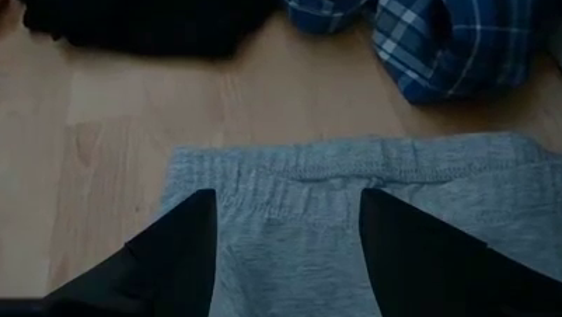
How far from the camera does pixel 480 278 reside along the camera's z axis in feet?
0.221

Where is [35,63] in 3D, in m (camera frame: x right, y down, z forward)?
(-0.151, -0.058, 0.265)

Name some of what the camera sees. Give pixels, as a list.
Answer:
- grey garment (353, 212)

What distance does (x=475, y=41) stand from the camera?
19.3cm

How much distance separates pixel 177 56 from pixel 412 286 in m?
0.215

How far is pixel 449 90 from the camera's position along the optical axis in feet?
0.711

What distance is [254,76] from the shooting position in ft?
0.828

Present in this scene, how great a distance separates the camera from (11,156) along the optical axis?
22.9 centimetres

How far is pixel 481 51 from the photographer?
19.4 centimetres

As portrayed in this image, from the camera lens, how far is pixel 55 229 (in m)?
0.207

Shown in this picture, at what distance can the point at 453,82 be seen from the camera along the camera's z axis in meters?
0.212

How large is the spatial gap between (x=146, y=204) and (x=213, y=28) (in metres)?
0.113

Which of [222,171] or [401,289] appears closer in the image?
[401,289]

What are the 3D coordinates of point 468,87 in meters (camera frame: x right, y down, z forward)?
(0.084, -0.032, 0.211)

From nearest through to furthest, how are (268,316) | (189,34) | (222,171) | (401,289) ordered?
1. (401,289)
2. (268,316)
3. (222,171)
4. (189,34)

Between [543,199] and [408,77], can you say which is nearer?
[543,199]

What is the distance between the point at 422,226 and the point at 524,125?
0.171 meters
